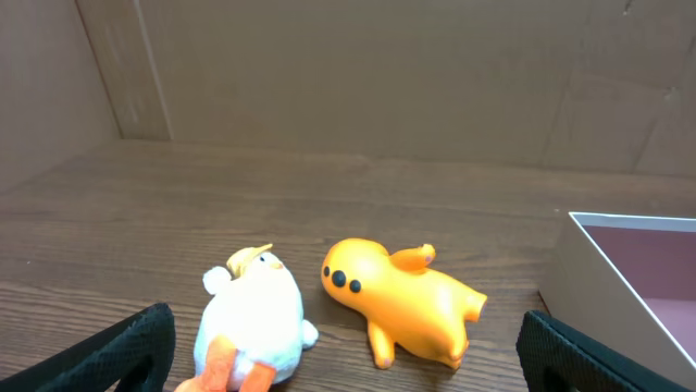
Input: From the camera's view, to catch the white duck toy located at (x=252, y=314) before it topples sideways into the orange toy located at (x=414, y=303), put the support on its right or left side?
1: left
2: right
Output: 2
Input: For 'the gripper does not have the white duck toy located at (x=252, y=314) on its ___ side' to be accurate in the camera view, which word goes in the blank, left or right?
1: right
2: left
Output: 1
